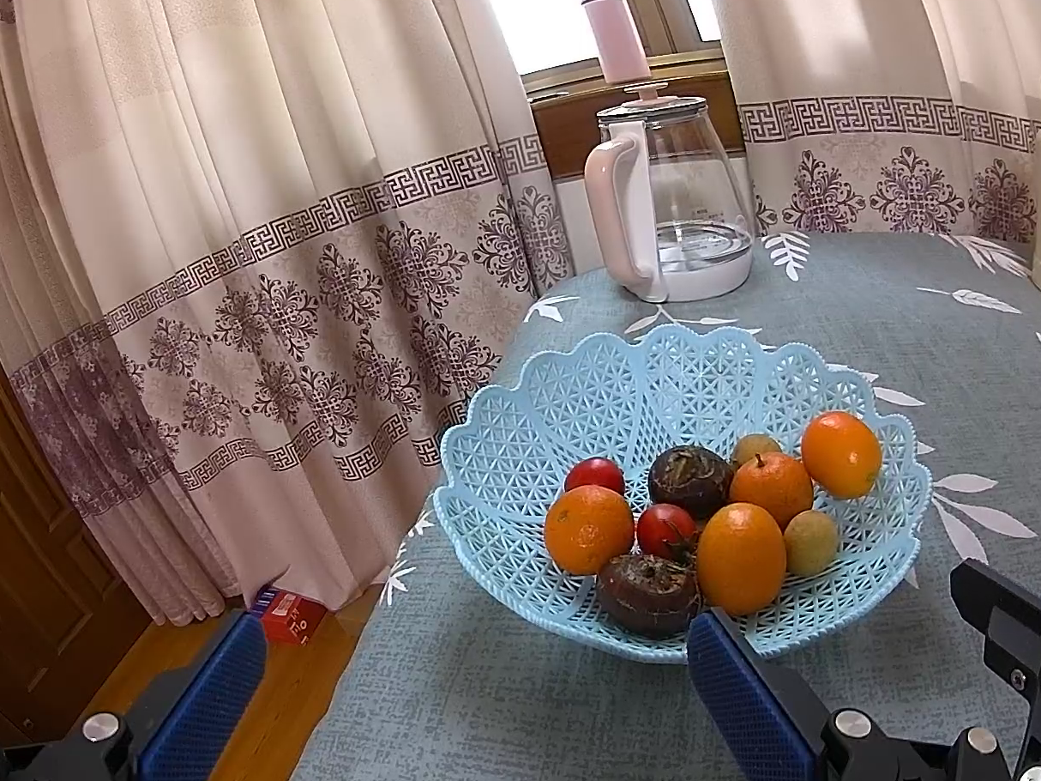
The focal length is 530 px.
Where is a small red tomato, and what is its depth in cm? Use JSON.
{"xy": [594, 472], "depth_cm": 24.7}
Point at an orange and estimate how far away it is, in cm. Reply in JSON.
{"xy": [742, 553], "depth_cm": 17.6}
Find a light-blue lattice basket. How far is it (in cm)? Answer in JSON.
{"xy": [613, 398], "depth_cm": 29.2}
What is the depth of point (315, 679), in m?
1.135
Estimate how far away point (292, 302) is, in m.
0.737
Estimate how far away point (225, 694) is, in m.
0.087
